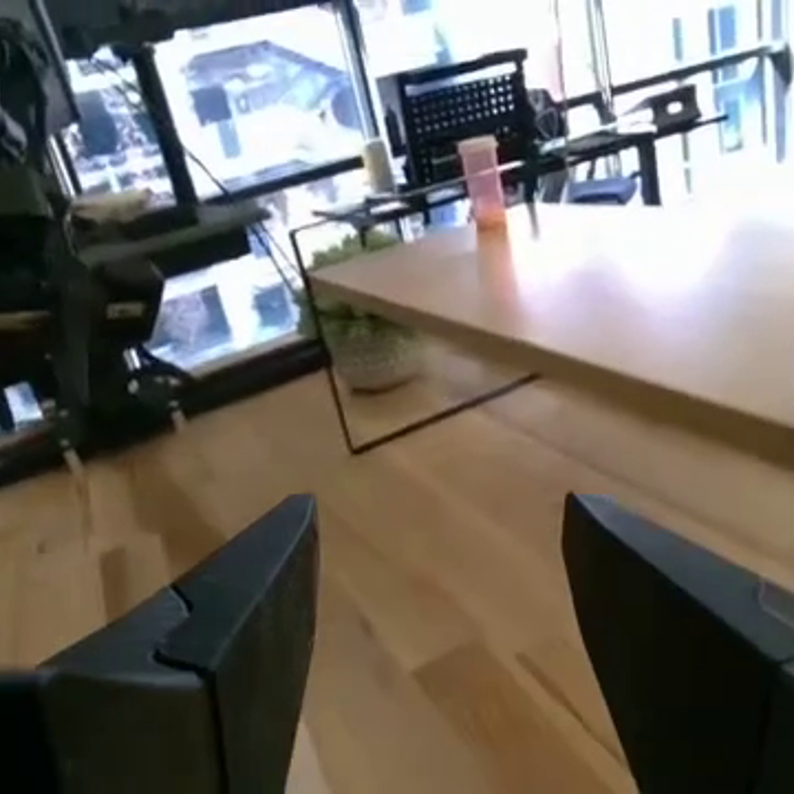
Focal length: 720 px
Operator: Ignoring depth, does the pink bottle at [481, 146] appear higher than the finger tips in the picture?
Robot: Yes.
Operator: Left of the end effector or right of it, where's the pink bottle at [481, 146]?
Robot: Right.
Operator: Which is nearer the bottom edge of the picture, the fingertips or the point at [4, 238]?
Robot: The fingertips.
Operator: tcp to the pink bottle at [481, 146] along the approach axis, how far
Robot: 43.1cm.
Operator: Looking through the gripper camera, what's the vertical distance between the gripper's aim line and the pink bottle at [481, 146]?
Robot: 4.5cm up.
